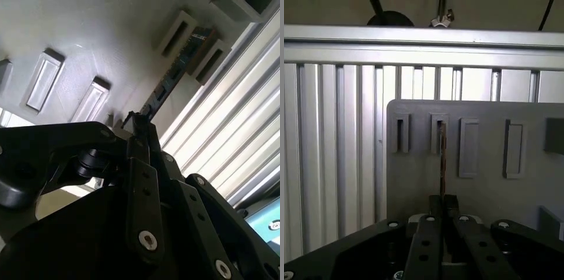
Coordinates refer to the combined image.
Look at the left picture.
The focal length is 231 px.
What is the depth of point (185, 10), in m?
0.187
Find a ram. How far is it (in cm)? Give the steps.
Location: (179, 66)
Endpoints: (144, 114), (206, 28)
Size in the image = sqrt((206 - 144)^2 + (114 - 28)^2) = 106 px
Physical size: about 6.7 cm
Distance = focal length * physical size / size in the image = 231 * 6.7 / 106 = 14.6 cm
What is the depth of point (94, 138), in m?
0.103
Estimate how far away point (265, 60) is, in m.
0.215
